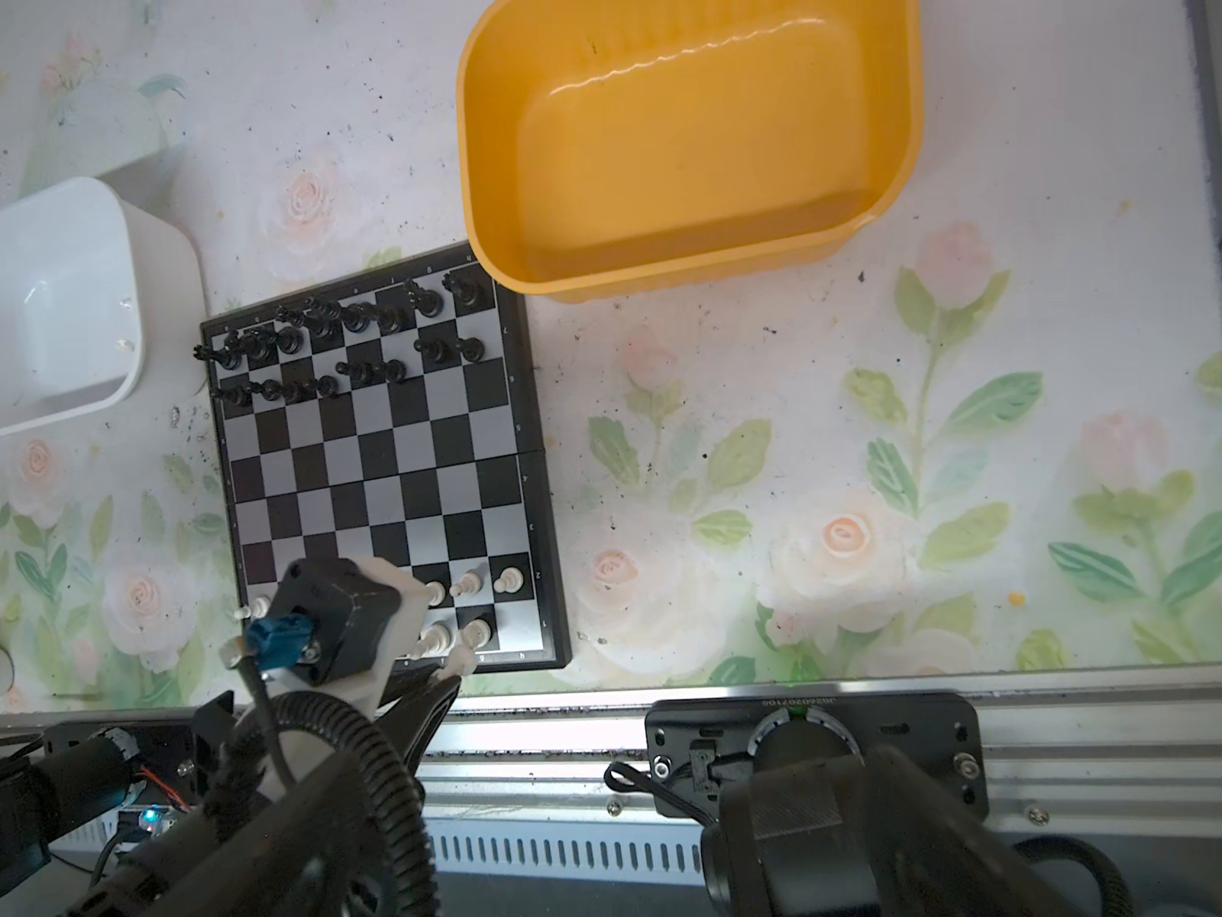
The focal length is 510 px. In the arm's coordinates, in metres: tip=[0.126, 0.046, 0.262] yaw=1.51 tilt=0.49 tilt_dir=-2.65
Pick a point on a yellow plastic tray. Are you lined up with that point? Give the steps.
Yellow plastic tray: at (689, 141)
Going straight down, the gripper lands at: (709, 542)
Error right in the picture ≈ -0.016 m
Error up in the picture ≈ 0.244 m
Picture right, in the arm's axes = (cos(yaw), sin(yaw)) = (cos(1.51), sin(1.51)) = (0.061, 0.998)
Picture up, in the arm's axes = (-sin(yaw), cos(yaw)) = (-0.998, 0.061)
Move = error right × picture right + error up × picture up = -0.016 × (0.061, 0.998) + 0.244 × (-0.998, 0.061) = (-0.244, -0.001) m
Target = tip + move = (0.126, 0.046) + (-0.244, -0.001) = (-0.118, 0.045) m
Length of the move = √((-0.244)² + (-0.001)²) = 0.244 m
Lined up (within 0.02 m)? 0.244 ≥ 0.02, so no
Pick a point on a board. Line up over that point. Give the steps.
Board: at (404, 472)
Going straight down, the gripper lands at: (709, 542)
Error right in the picture ≈ -0.222 m
Error up in the picture ≈ 0.043 m
Picture right, in the arm's axes = (cos(yaw), sin(yaw)) = (cos(1.51), sin(1.51)) = (0.061, 0.998)
Picture up, in the arm's axes = (-sin(yaw), cos(yaw)) = (-0.998, 0.061)
Move = error right × picture right + error up × picture up = -0.222 × (0.061, 0.998) + 0.043 × (-0.998, 0.061) = (-0.056, -0.219) m
Target = tip + move = (0.126, 0.046) + (-0.056, -0.219) = (0.070, -0.173) m
Length of the move = √((-0.056)² + (-0.219)²) = 0.226 m
Lined up before moving (within 0.02 m)? 0.226 ≥ 0.02, so no
